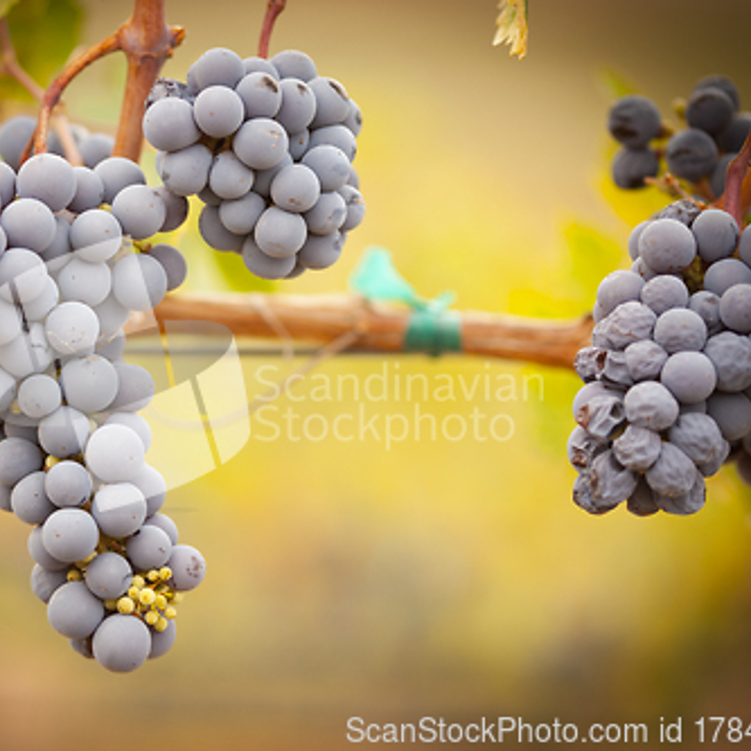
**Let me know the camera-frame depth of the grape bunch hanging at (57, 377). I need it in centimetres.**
That's 27.5 centimetres.

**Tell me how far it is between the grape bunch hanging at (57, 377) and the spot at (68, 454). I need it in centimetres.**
Estimated: 2.1 centimetres.

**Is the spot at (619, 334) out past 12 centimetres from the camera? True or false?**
True

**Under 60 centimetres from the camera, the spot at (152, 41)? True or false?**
True

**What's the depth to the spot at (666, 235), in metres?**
Approximately 0.275 metres.

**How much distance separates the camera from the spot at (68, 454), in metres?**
Roughly 0.271 metres.

